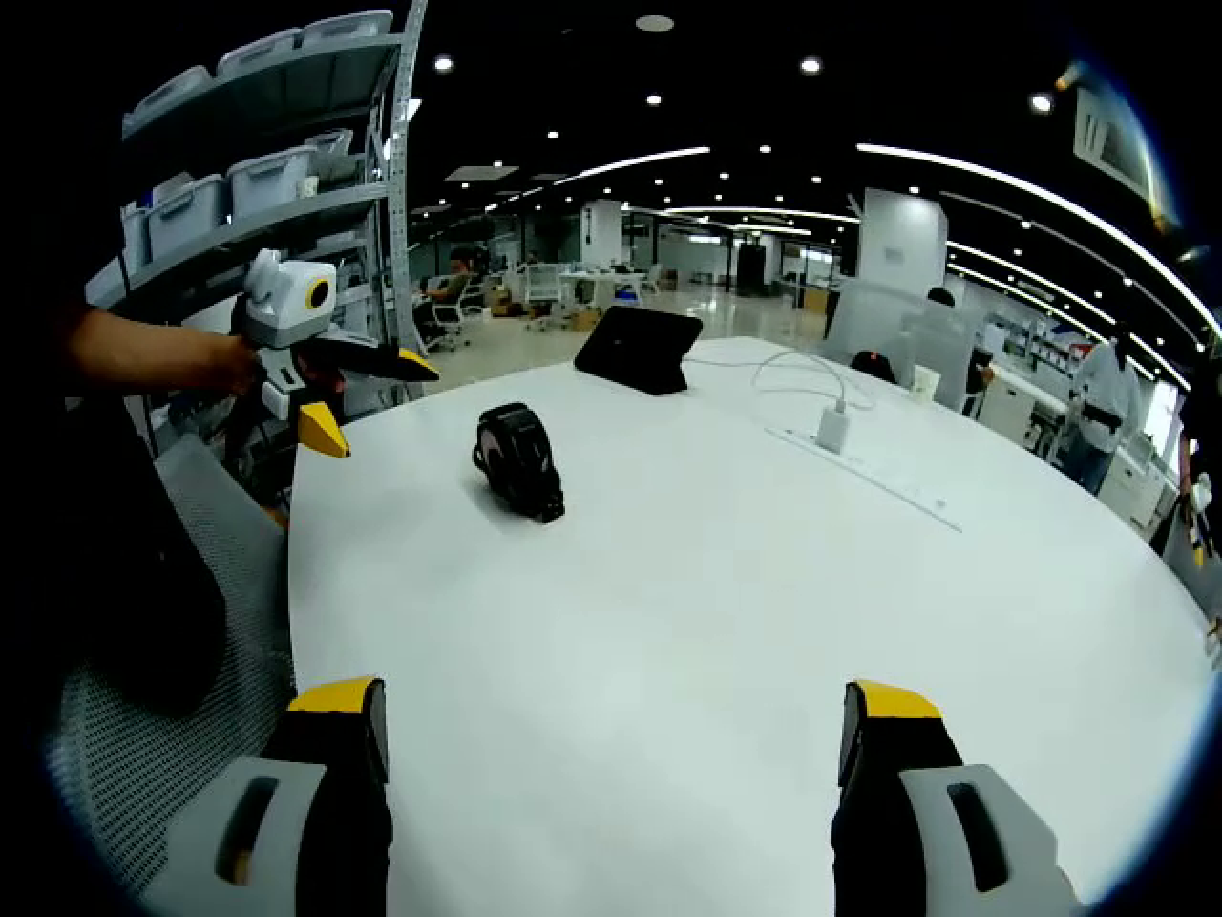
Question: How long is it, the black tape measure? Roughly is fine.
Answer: 10cm

